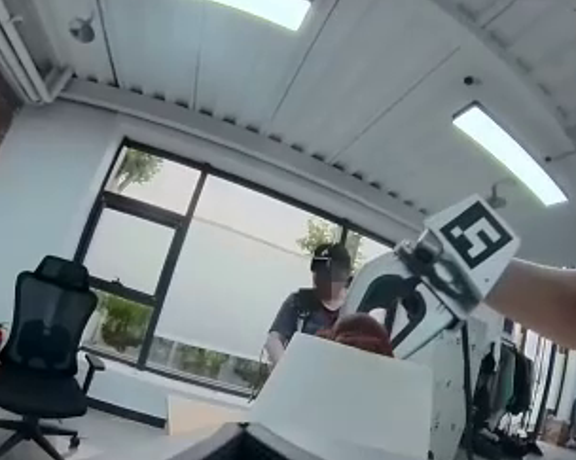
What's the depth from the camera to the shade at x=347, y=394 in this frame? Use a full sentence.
From the lens, the shade at x=347, y=394 is about 20.4cm away.
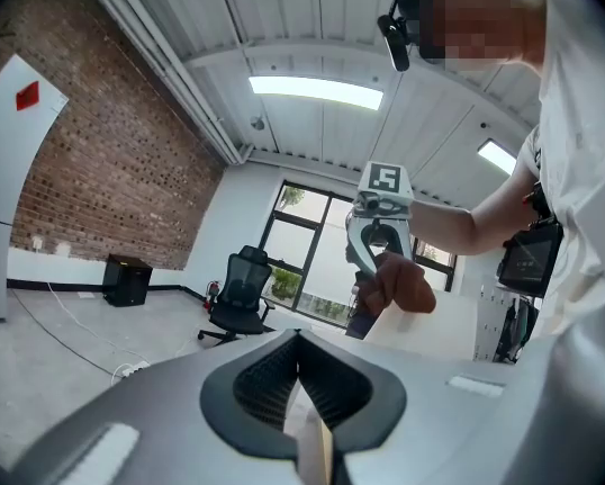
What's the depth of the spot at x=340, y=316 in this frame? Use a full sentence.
From the lens, the spot at x=340, y=316 is about 264.2cm away.
